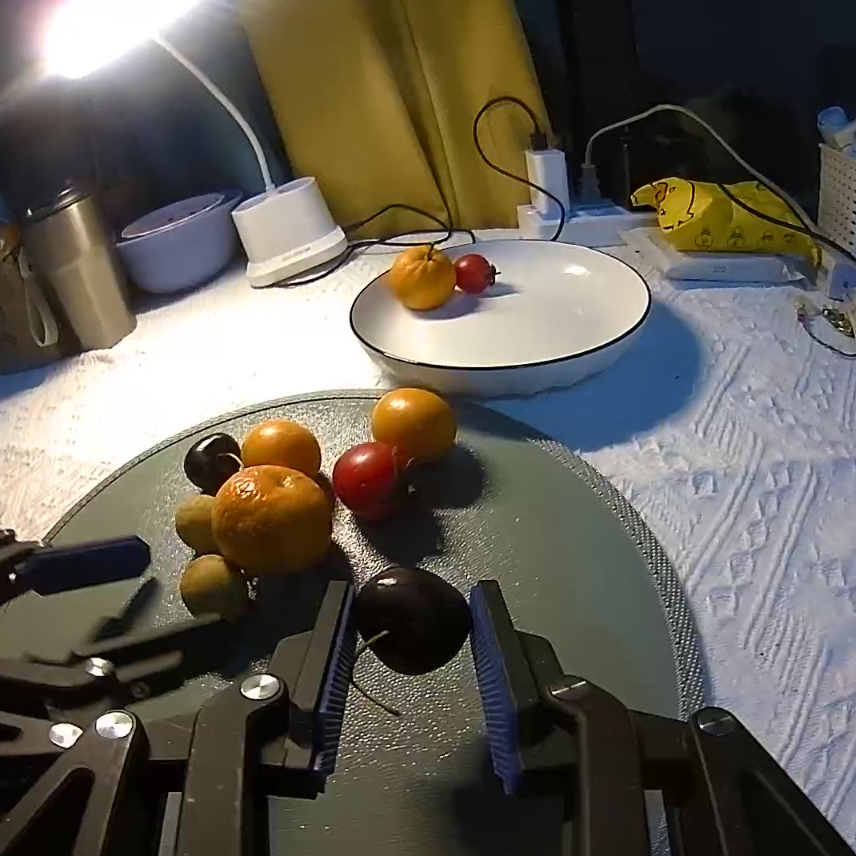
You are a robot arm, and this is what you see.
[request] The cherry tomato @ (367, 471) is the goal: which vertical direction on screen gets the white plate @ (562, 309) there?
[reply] Down.
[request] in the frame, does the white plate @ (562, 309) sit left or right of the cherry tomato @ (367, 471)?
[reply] Right.
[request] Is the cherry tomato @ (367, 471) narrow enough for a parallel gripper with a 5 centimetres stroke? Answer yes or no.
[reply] Yes.
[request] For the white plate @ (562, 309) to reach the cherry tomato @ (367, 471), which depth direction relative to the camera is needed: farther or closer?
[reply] Closer.
